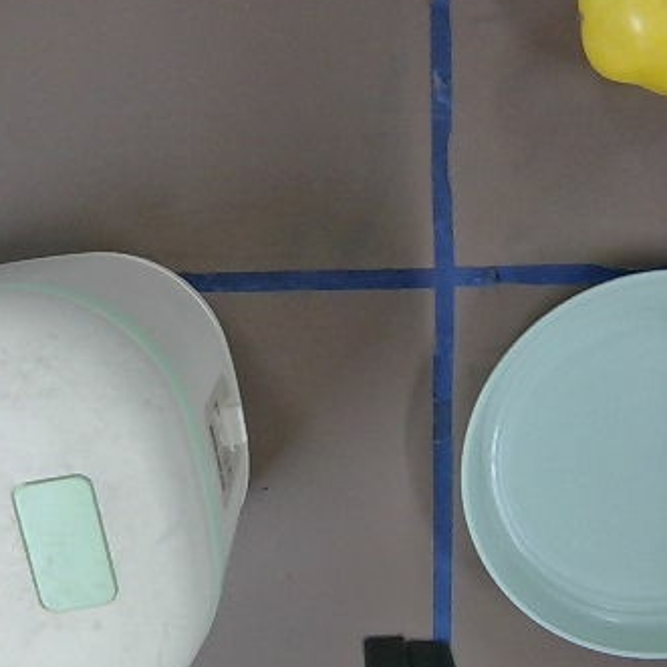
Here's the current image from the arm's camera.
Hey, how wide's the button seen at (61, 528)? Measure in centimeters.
2.5 cm

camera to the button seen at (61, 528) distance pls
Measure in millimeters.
297 mm

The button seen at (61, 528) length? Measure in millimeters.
44 mm

